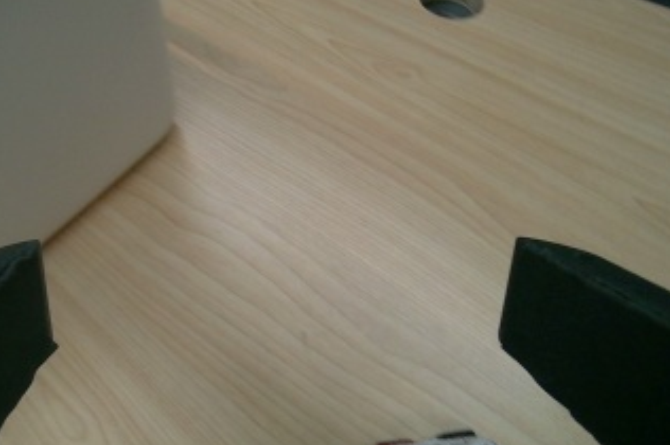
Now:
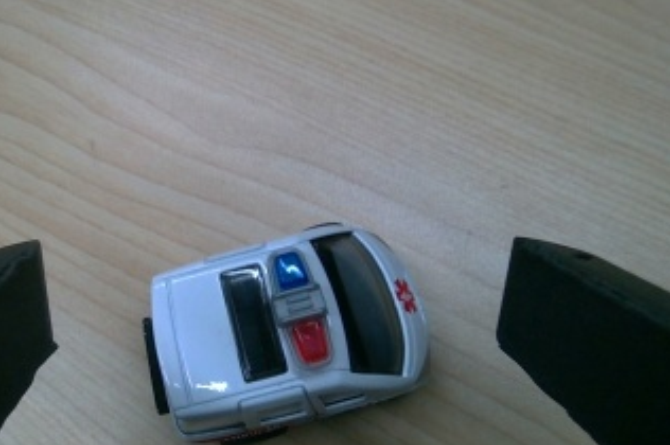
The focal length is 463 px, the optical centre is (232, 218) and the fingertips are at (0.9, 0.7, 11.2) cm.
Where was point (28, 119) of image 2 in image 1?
[259, 307]
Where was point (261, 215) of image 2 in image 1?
[415, 407]
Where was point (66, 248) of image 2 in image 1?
[288, 406]
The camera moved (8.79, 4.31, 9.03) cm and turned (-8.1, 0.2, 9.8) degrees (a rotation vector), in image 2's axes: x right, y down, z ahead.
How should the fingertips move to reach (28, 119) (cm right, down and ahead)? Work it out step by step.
In image 1: (259, 307)
Lens distortion: small
Corrected for the turn = (259, 307) rotated by (8.1, -0.2, -9.8) degrees = (266, 235)
Disparity in x = 266 - 28 = 238 px
Pixels from centre = 266 - 232 = 34 px
Depth = (focal length × move right - pixels from centre × move ahead) / disparity = (463 × 8.79 - 34 × 9.03) / 238 = (4069.77 - 307.02) / 238 = 3762.75 / 238 = 15.8 cm
Right of the camera = (x - centre x) × depth / focal length = (28 - 232) × 15.8 / 463 = -7.0 cm
Down from the camera = (y - centre y) × depth / focal length = (119 - 218) × 15.8 / 463 = -3.4 cm
From the fingertips = (right, down, depth) - fingertips = (-7.0, -3.4, 15.8) - (0.9, 0.7, 11.2) = (-7.9, -4.1, 4.6) cm
Between the fingers? no
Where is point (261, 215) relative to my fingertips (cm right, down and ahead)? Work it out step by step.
In image 1: (415, 407)
Lens distortion: small
Corrected for the turn = (415, 407) rotated by (8.1, -0.2, -9.8) degrees = (429, 303)
Disparity in x = 429 - 261 = 168 px
Pixels from centre = 429 - 232 = 197 px
Depth = (focal length × move right - pixels from centre × move ahead) / disparity = (463 × 8.79 - 197 × 9.03) / 168 = (4069.77 - 1778.91) / 168 = 2290.86 / 168 = 13.6 cm
Right of the camera = (x - centre x) × depth / focal length = (261 - 232) × 13.6 / 463 = 0.9 cm
Down from the camera = (y - centre y) × depth / focal length = (215 - 218) × 13.6 / 463 = -0.1 cm
From the fingertips = (right, down, depth) - fingertips = (0.9, -0.1, 13.6) - (0.9, 0.7, 11.2) = (0.0, -0.8, 2.4) cm
Between the fingers? no
